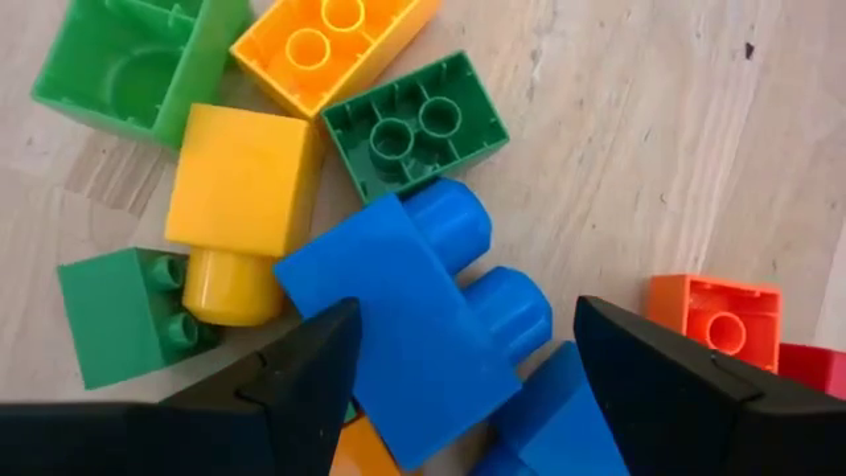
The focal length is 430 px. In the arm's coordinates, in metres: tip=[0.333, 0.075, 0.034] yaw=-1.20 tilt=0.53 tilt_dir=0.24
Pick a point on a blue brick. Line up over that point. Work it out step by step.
Blue brick: pixel (395, 317)
Going straight down, the gripper lands at: (462, 313)
Offset right in the image: about -0.017 m
Offset up in the image: about -0.001 m
Image right, in the arm's axes = (cos(yaw), sin(yaw)) = (cos(-1.20), sin(-1.20)) = (0.362, -0.932)
Image up, in the arm's axes = (-sin(yaw), cos(yaw)) = (0.932, 0.362)
Move = offset right * image right + offset up * image up = -0.017 * (0.362, -0.932) + (-0.001) * (0.932, 0.362) = (-0.007, 0.015) m
Goal = tip + move = (0.333, 0.075) + (-0.007, 0.015) = (0.326, 0.090) m
Distance to move = sqrt((-0.007)^2 + 0.015^2) = 0.017 m
Lined up already (within 0.02 m)? 0.017 < 0.02, so yes
